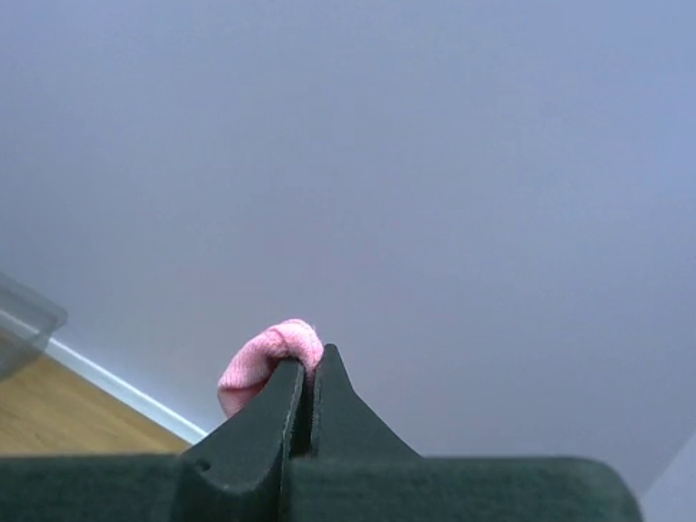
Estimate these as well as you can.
1. Looking at this photo, what's the depth of the point at column 373, row 275 (mm)? Answer in a sentence.
The range from the camera to the point at column 373, row 275 is 742 mm.
2. From where this photo was taken, how far away is the point at column 15, row 427 (mm)? Answer in a sentence.
The depth of the point at column 15, row 427 is 810 mm.
3. what is distance of the point at column 435, row 424 to the camera
Give it in mm. Answer in a sentence.
Along the camera's viewing axis, the point at column 435, row 424 is 792 mm out.
